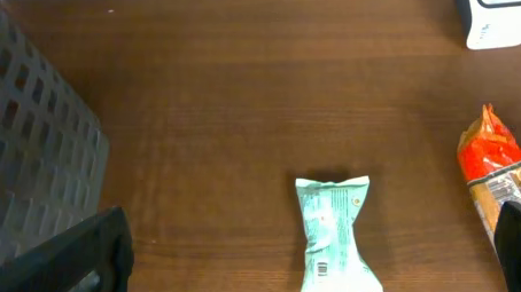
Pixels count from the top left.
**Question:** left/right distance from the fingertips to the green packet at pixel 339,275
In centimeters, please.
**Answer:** 2.4 cm to the right.

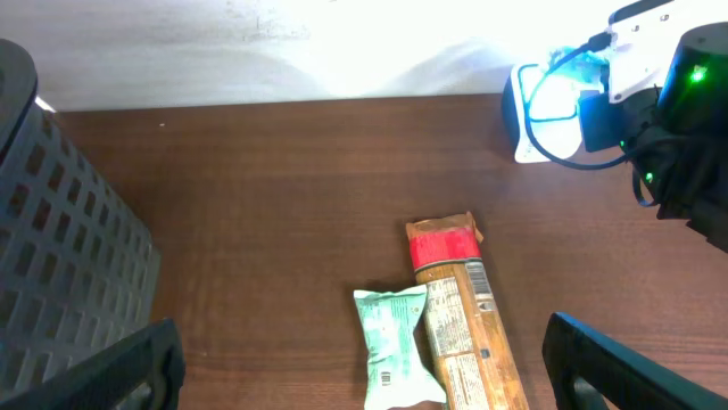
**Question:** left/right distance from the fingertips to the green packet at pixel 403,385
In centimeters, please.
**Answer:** 3.9 cm to the right.

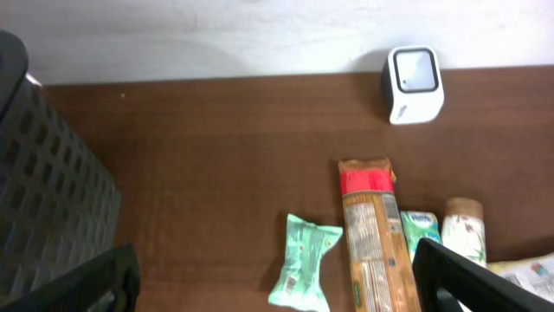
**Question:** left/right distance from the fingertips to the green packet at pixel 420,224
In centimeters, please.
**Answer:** 21.4 cm to the right.

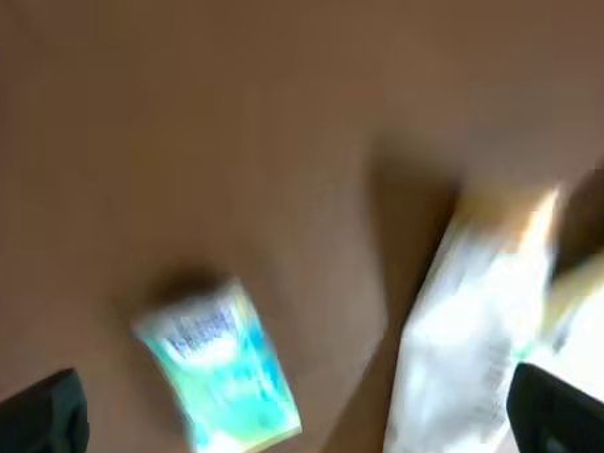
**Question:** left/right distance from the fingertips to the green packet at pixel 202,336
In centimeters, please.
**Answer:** 3.9 cm to the left.

